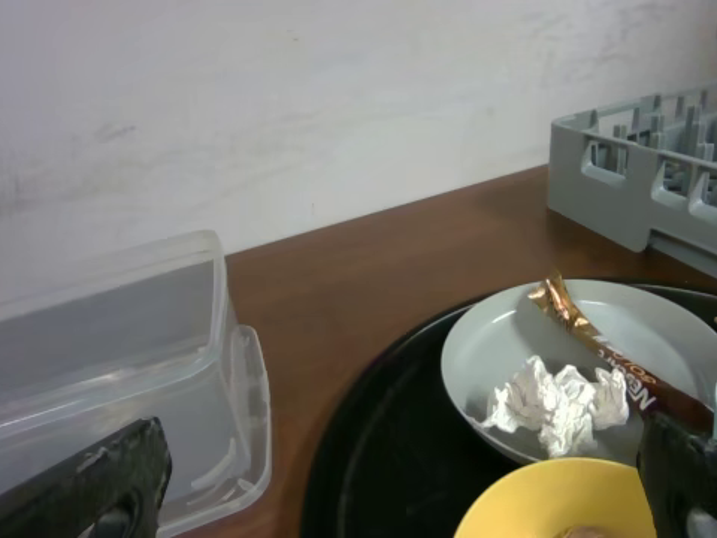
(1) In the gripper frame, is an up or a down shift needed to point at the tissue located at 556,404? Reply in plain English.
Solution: Shift down.
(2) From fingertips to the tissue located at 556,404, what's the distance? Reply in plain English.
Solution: roughly 20 cm
